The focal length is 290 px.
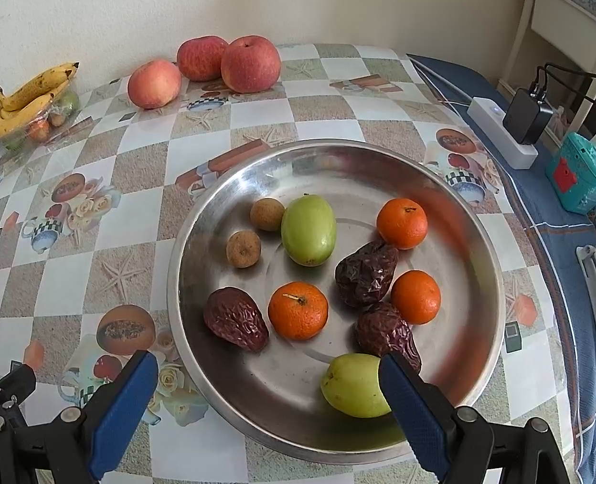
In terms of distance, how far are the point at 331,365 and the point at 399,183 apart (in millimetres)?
161

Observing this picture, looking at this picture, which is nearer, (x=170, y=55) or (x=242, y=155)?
(x=242, y=155)

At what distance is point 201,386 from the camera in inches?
5.44

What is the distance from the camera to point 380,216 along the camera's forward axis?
21.6 cm

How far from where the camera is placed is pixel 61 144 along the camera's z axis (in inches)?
12.05

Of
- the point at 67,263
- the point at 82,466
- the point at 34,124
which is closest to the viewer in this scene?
the point at 82,466

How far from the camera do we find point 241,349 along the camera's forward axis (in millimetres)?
178

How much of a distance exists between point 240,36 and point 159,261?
1.347ft

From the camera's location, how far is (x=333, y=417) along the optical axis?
0.155 meters

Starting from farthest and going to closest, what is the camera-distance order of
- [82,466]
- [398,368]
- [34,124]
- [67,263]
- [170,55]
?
[170,55] > [34,124] > [67,263] > [398,368] > [82,466]

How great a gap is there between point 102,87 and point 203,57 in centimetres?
23.3

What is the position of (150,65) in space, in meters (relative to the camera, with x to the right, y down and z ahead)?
(-0.178, -0.233, 0.292)

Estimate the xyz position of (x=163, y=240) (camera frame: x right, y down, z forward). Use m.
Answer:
(-0.111, -0.003, 0.225)

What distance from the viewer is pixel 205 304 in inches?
7.23

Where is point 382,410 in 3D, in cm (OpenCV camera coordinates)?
(5.0, 9.3, 14.0)

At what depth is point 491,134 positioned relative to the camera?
315mm

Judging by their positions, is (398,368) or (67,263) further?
(67,263)

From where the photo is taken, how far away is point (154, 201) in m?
0.246

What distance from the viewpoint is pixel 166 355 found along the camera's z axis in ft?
0.579

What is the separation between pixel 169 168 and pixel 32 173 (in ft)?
0.806

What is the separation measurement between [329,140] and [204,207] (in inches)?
4.64

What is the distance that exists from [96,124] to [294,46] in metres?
0.330

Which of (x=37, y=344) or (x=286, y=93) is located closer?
(x=37, y=344)
